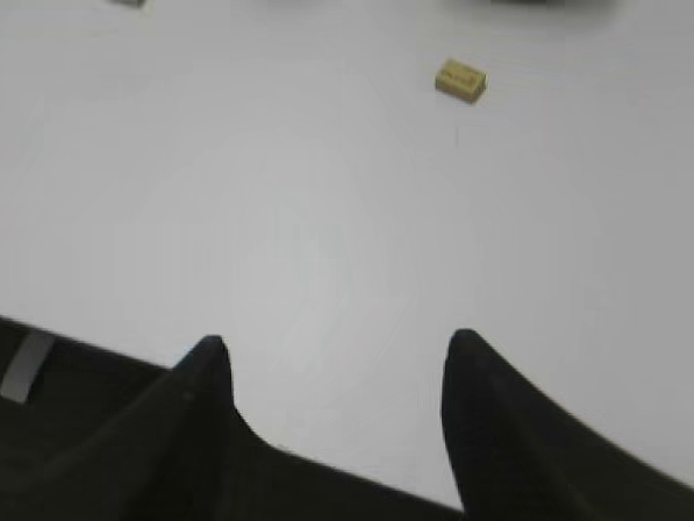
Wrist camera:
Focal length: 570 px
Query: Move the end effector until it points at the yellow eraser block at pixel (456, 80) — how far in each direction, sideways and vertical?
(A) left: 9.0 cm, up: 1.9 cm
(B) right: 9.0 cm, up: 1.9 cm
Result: B
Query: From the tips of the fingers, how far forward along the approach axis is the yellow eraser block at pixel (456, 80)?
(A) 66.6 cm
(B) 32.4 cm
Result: B
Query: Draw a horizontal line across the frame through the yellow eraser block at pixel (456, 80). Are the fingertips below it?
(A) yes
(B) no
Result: A
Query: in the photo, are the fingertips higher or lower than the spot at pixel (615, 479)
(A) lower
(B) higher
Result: B
